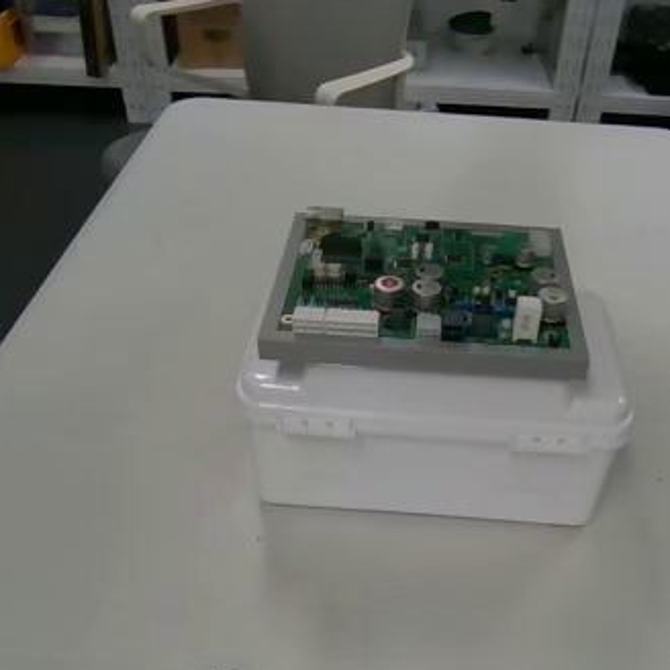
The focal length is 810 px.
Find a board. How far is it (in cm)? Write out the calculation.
Position in the image: (333, 284)
Opposite edges: (275, 283), (575, 301)
Size in the image = √((575 - 275)² + (301 - 283)²) = 301 px
Real size ≈ 19.2 cm
Distance = focal length · real size / size in the image = 810 · 19.2 / 301 = 51.7 cm
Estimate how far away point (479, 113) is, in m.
2.70
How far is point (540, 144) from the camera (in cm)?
106.6
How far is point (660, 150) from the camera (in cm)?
107.4
